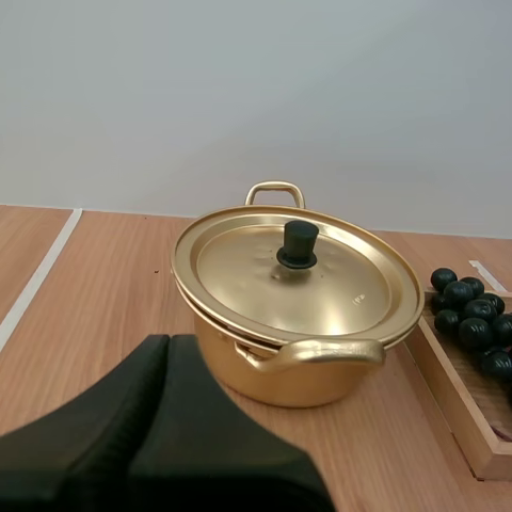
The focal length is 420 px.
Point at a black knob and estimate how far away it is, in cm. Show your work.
Position in the image: (299, 243)
Edge pixels: (295, 269), (299, 220)
Apparent size = √((299 - 295)² + (269 - 220)²) = 49 px
True size ≈ 3.3 cm
Distance = focal length · true size / apparent size = 420 · 3.3 / 49 = 28.3 cm
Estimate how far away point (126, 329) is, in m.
0.325
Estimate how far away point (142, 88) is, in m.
0.418
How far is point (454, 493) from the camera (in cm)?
23.1
